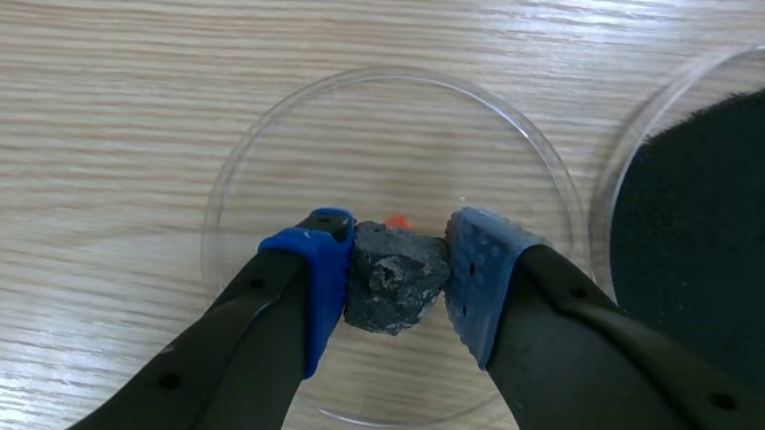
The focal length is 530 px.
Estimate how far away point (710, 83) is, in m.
0.126
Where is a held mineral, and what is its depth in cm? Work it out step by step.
Position in the image: (391, 283)
Endpoints: (387, 332), (406, 229)
Apparent span = sqrt((406 - 387)^2 + (332 - 229)^2) = 105 px
Actual span ≈ 2.7 cm
Distance from the camera = focal length * actual span / apparent span = 530 * 2.7 / 105 = 13.6 cm
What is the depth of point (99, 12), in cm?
14.1
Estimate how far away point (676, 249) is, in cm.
12.7
